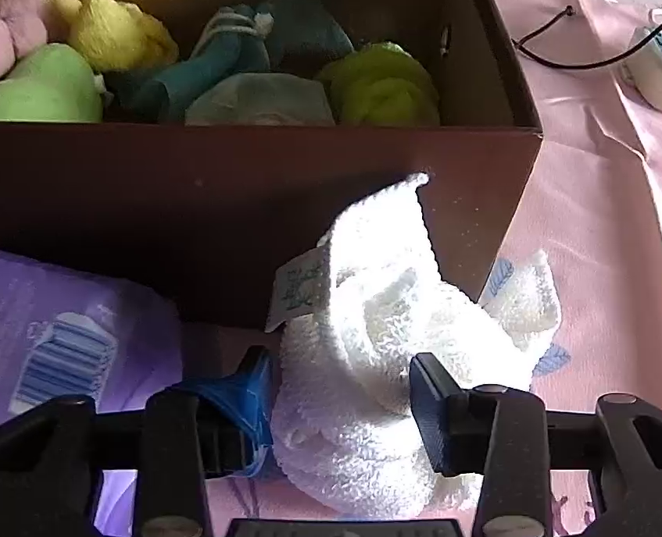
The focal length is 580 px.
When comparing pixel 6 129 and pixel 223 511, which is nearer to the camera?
pixel 6 129

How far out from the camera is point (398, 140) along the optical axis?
0.15 metres

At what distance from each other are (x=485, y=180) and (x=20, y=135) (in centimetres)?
13.7

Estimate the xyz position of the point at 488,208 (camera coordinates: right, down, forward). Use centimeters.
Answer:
(5.0, -1.9, 18.0)

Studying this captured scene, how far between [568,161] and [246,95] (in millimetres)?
203

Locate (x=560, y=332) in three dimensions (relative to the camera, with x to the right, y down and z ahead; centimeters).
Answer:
(10.5, 3.1, 25.4)

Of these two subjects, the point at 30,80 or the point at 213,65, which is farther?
the point at 213,65

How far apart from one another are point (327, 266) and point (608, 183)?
258 mm

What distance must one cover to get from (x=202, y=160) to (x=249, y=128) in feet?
0.06

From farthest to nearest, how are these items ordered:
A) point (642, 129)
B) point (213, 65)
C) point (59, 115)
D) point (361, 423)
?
point (642, 129) > point (213, 65) > point (59, 115) > point (361, 423)

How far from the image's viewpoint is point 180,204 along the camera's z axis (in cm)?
16.7

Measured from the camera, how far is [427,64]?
337 mm

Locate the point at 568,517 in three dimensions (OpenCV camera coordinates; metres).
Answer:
(0.085, 0.093, 0.187)

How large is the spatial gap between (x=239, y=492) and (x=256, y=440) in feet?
0.35

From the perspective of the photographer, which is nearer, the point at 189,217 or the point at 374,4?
the point at 189,217

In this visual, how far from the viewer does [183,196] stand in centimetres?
16.5

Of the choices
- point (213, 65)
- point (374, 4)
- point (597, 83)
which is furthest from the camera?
point (597, 83)

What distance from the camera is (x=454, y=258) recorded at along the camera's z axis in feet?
0.65

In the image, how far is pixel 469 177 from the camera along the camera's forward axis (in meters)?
0.17

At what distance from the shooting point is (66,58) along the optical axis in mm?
264

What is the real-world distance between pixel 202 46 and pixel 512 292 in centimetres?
19.9

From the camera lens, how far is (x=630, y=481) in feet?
0.21

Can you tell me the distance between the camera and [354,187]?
0.17 metres
